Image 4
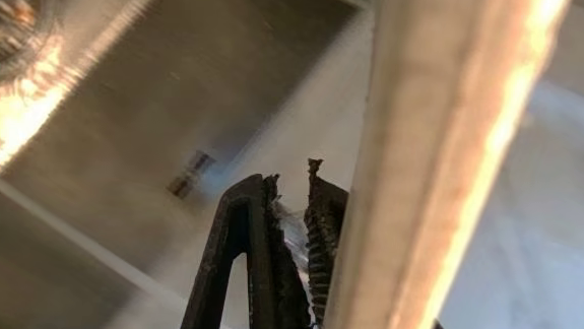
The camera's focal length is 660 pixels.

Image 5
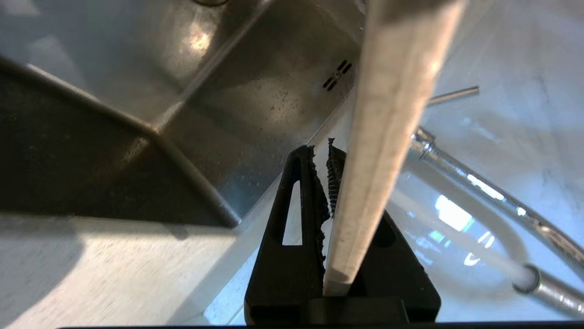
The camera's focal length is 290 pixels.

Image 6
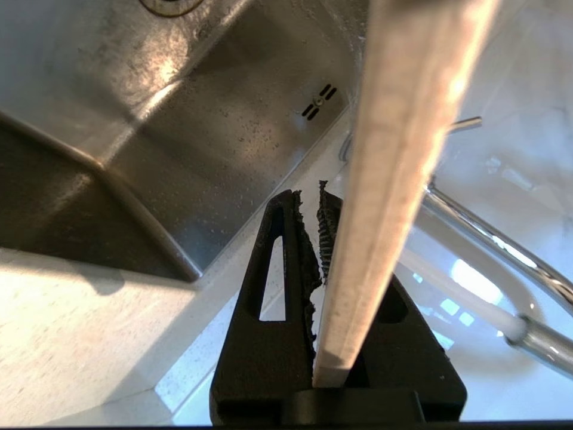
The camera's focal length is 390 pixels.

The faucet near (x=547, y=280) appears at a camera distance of 381 millimetres.
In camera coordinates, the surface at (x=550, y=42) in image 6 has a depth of 514 millimetres.
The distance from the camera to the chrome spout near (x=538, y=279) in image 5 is 204 millimetres.
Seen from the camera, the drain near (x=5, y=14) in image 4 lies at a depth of 556 millimetres.
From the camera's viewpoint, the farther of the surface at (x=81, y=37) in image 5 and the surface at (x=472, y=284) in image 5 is the surface at (x=472, y=284) in image 5.
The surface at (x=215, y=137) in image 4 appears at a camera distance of 623 millimetres.
